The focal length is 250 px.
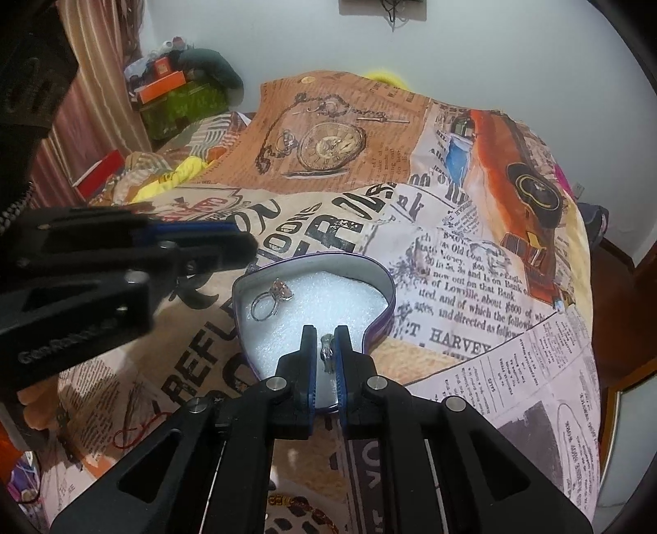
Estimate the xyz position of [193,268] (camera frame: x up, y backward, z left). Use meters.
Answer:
(0.001, -0.093, 0.051)

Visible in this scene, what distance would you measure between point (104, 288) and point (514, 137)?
26.69 inches

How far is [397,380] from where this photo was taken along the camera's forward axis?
14.2 cm

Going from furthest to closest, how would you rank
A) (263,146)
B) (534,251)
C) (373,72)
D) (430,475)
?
(373,72) > (263,146) > (534,251) > (430,475)

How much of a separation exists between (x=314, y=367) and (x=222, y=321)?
0.338 feet

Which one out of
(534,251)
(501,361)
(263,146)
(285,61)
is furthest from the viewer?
(285,61)

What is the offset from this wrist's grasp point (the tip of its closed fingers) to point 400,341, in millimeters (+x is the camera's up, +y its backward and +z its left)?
(-10, -29, -52)

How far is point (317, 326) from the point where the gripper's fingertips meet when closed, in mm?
17

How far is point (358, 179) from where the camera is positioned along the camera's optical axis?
365mm

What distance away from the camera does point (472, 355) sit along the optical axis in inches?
5.62

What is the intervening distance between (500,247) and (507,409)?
5.98 inches

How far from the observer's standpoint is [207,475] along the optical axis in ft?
0.154

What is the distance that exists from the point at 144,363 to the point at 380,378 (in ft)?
0.518

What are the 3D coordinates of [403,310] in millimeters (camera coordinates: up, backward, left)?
(-27, -170, -58)

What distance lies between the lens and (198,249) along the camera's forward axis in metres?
0.095

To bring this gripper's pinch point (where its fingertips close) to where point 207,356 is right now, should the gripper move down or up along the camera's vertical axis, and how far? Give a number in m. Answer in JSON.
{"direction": "down", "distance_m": 0.020}

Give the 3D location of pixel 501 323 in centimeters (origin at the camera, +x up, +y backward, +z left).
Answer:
(-3.9, -15.2, -13.5)

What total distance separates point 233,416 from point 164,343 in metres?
0.123

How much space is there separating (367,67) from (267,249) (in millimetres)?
1275

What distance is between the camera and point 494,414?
0.373ft

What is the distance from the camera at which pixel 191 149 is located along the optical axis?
0.808 m

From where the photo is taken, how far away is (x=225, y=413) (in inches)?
2.54

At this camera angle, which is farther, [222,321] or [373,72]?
[373,72]

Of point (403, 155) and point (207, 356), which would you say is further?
point (403, 155)

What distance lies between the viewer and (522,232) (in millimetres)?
330

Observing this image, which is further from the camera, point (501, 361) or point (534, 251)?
point (534, 251)

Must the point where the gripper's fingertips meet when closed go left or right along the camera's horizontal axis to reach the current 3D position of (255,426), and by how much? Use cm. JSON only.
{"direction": "left", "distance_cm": 1.9}
